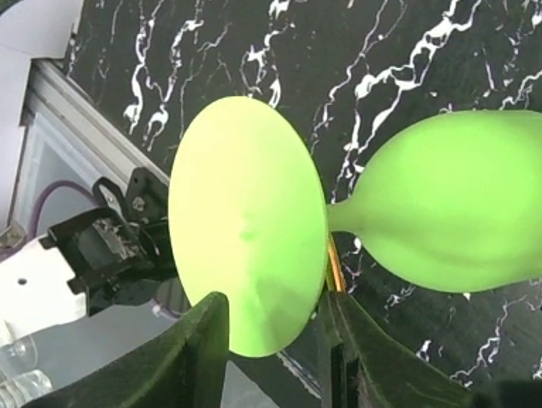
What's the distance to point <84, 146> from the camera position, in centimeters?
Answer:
approx. 67.7 cm
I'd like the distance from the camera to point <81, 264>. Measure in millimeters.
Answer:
approx. 469 mm
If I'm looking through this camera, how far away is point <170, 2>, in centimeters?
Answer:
approx. 55.2 cm
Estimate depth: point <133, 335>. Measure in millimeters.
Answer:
approx. 693 mm
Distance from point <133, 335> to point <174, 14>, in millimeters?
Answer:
approx. 380 mm
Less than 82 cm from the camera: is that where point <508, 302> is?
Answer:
yes
